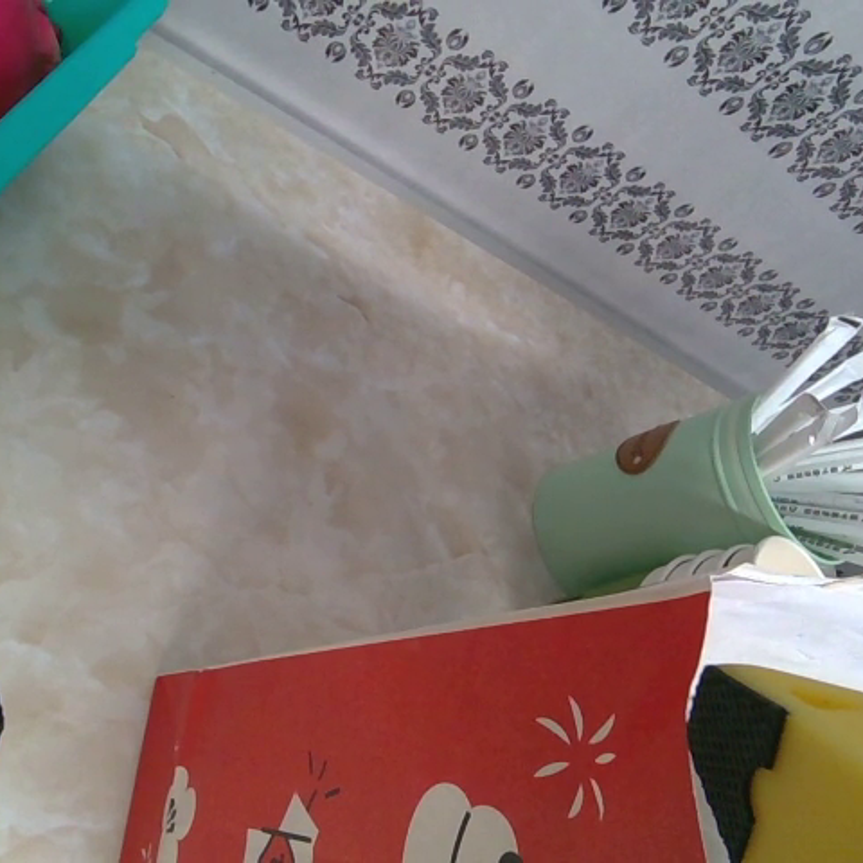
Operator: If you kept only the pixel columns with index above width / 2, would the part of the pale green holder at (648, 513) still be visible?
Robot: Yes.
Operator: Which side, left or right, should the arm veer to avoid clipping the pale green holder at (648, 513)?
Robot: Left.
